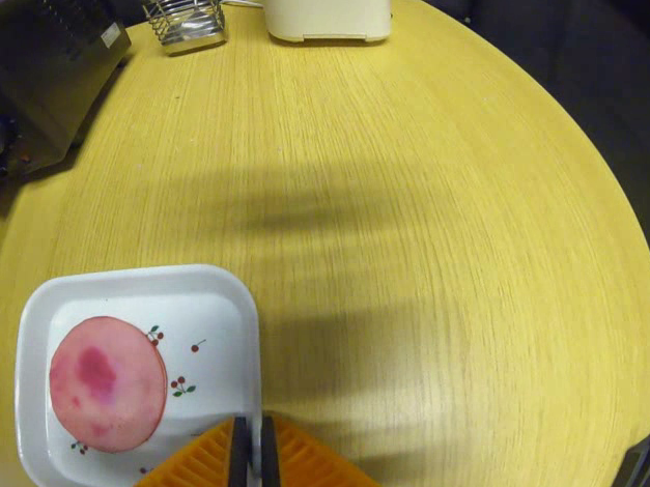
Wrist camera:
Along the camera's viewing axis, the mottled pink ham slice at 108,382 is 13.9 centimetres out.
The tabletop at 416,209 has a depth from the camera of 19.8 centimetres.
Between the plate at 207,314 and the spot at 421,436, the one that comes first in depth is the spot at 421,436.
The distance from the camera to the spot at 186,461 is 8.6 centimetres.
